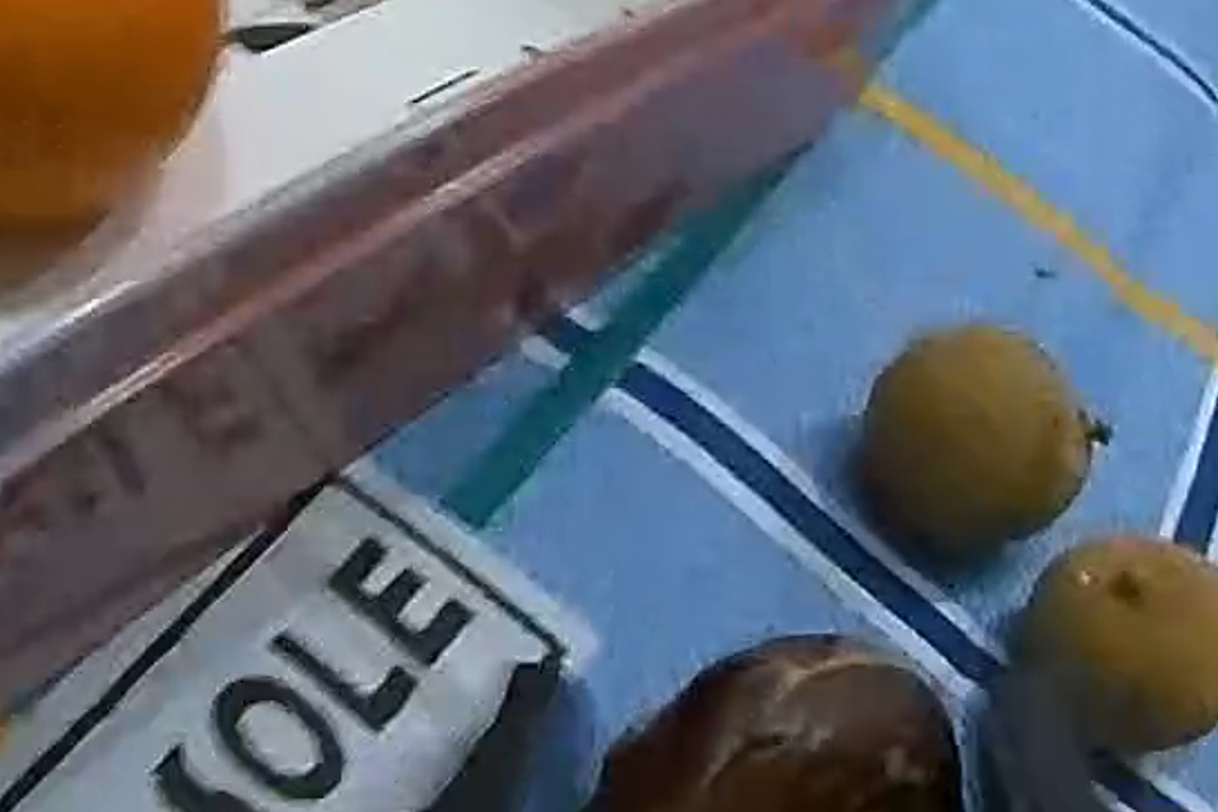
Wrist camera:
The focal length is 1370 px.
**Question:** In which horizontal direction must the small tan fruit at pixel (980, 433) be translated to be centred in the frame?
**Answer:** Left.

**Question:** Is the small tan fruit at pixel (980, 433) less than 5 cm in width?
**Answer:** Yes.

